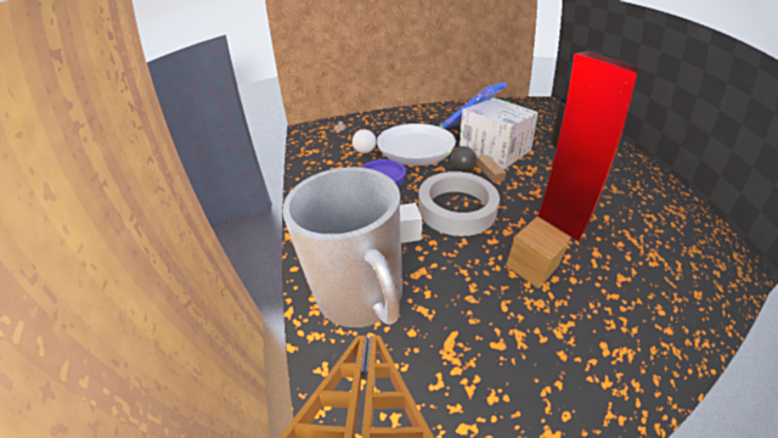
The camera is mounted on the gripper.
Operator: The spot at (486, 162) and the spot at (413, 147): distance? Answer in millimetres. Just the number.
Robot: 130
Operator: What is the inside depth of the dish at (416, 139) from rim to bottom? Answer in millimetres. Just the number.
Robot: 15
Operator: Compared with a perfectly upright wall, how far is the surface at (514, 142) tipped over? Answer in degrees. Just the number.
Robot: 1
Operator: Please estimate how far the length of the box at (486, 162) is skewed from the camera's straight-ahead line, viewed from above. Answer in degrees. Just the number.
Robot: 13
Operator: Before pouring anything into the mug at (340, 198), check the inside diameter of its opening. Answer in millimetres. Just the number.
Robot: 79
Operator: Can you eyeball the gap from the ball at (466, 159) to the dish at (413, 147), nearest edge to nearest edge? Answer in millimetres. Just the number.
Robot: 13
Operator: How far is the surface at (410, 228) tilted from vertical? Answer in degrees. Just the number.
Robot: 0
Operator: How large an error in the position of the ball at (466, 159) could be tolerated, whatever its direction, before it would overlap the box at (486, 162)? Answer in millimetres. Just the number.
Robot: 8
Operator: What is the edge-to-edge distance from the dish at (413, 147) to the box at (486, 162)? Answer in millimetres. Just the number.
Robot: 42
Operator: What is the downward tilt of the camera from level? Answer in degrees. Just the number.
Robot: 40
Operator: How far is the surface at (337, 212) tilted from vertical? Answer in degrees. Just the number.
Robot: 0
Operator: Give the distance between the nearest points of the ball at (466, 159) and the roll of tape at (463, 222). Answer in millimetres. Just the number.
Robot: 26
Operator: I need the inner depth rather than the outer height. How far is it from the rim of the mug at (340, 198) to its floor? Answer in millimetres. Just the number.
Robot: 109
